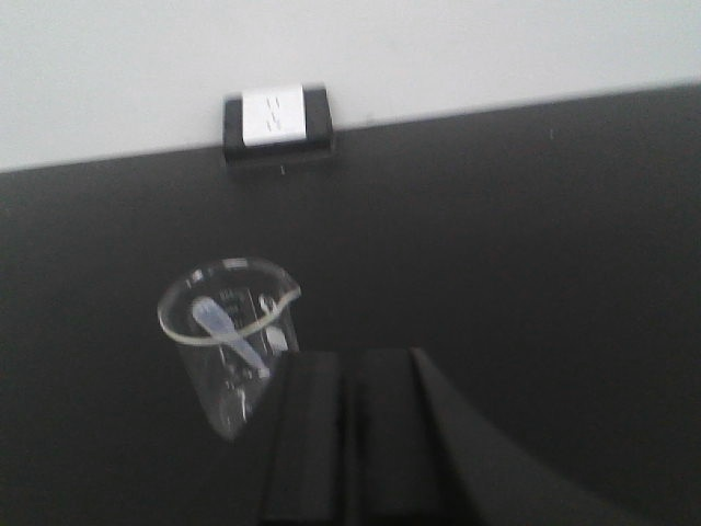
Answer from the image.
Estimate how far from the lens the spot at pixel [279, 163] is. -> Roughly 72.6 centimeters.
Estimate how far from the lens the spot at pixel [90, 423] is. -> Roughly 39.0 centimeters.
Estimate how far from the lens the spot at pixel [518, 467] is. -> Roughly 7.5 centimeters.
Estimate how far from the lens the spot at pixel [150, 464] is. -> Roughly 35.3 centimeters.
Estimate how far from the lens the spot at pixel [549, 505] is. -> Roughly 6.6 centimeters.
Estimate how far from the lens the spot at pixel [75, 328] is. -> Roughly 48.7 centimeters.
